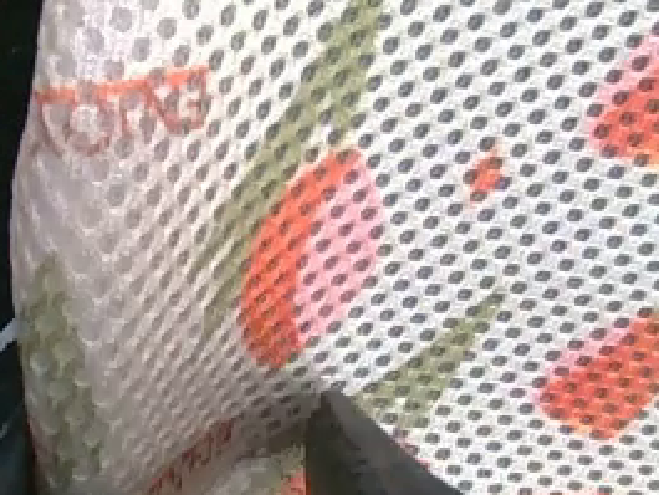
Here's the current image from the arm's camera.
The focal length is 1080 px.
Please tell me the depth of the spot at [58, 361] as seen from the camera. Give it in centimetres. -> roughly 11.8 centimetres
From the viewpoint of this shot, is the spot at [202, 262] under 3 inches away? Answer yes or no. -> no
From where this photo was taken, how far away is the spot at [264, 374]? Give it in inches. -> roughly 5.3 inches
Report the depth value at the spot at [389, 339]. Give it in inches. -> roughly 5.6 inches
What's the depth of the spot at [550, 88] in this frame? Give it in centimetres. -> roughly 13.3 centimetres
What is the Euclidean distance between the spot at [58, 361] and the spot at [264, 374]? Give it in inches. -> roughly 1.1 inches
